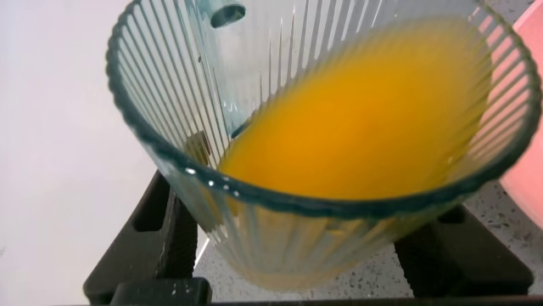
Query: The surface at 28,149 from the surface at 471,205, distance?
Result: Roughly 38.4 cm.
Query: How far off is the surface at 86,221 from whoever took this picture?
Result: Roughly 31.5 cm.
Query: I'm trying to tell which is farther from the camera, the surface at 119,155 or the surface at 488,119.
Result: The surface at 119,155.
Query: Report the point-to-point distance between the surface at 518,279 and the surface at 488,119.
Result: Roughly 3.8 cm.
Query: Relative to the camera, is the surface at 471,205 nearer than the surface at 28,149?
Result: Yes.
